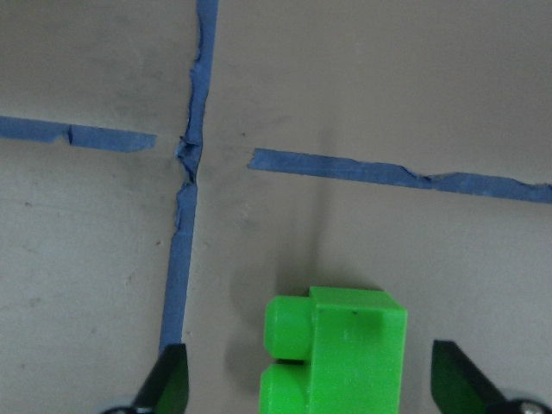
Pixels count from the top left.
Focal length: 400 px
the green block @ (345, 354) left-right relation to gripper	right
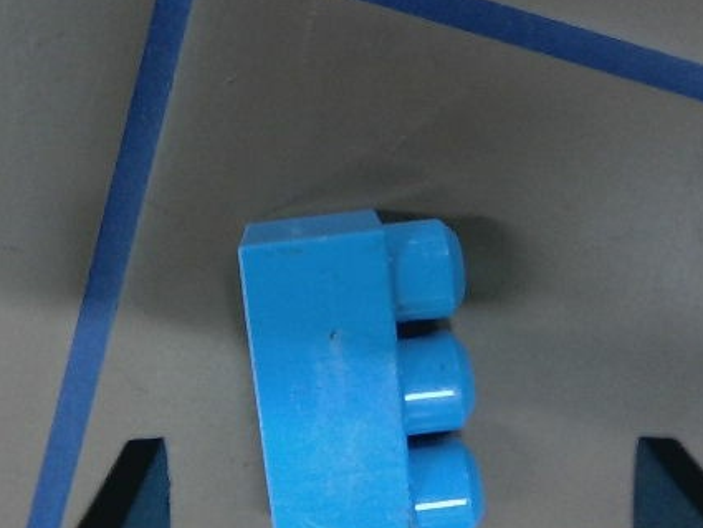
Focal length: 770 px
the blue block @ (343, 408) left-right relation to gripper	left
